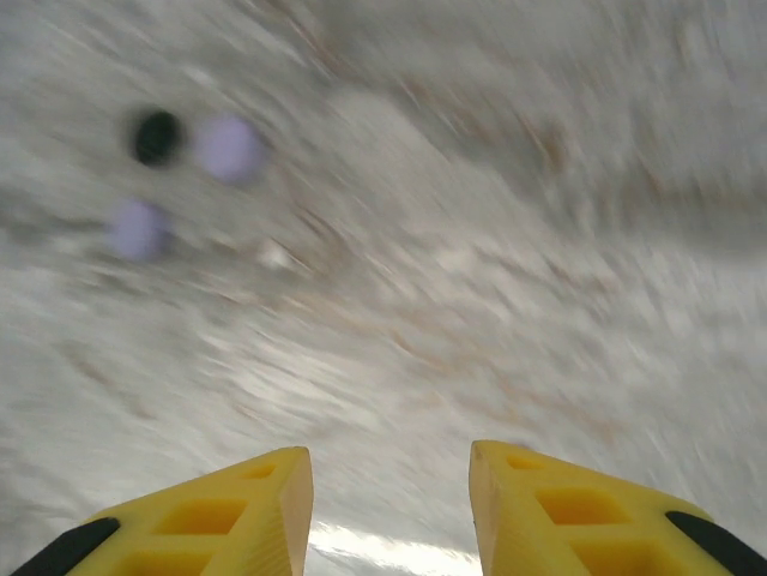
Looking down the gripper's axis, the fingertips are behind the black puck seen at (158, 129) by 33 cm.
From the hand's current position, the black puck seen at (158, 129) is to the left.
